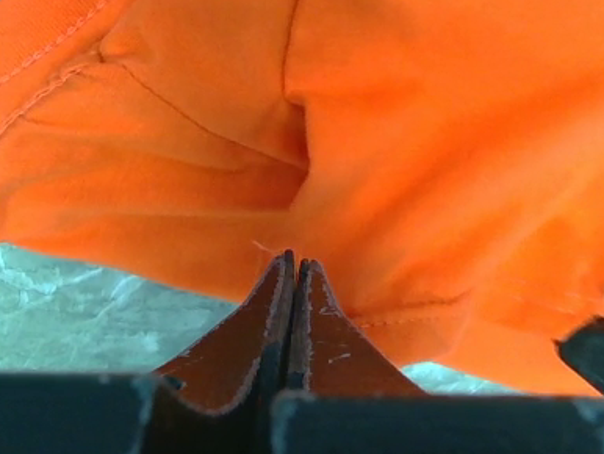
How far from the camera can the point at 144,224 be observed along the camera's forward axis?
185 millimetres

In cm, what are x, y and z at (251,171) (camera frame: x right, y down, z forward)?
(-1.5, -1.7, 18.4)

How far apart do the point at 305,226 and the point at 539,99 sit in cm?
8.1

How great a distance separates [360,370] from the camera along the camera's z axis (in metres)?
0.08

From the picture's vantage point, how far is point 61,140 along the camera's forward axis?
0.15 m

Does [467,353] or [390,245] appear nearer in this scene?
[390,245]

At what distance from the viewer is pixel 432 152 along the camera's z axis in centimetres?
17.6

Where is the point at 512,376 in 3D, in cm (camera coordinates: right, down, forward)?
(9.5, 6.7, 27.4)

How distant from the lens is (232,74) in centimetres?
16.0

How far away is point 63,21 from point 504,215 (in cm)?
13.6

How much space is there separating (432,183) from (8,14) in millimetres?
121

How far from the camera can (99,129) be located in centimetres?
15.5

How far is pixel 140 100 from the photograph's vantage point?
0.503 feet

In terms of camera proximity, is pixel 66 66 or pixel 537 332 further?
pixel 537 332

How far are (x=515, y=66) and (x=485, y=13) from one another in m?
0.02

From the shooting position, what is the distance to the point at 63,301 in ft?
0.65

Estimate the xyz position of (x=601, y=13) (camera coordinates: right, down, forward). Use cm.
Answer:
(9.1, -6.5, 17.9)

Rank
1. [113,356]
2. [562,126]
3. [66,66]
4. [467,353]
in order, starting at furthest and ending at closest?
1. [467,353]
2. [113,356]
3. [562,126]
4. [66,66]

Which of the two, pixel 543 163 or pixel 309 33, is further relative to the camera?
pixel 543 163

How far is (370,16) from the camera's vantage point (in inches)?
6.49

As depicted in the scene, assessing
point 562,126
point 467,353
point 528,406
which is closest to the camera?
point 528,406

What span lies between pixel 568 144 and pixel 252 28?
0.10 meters

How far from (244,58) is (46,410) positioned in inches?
5.41
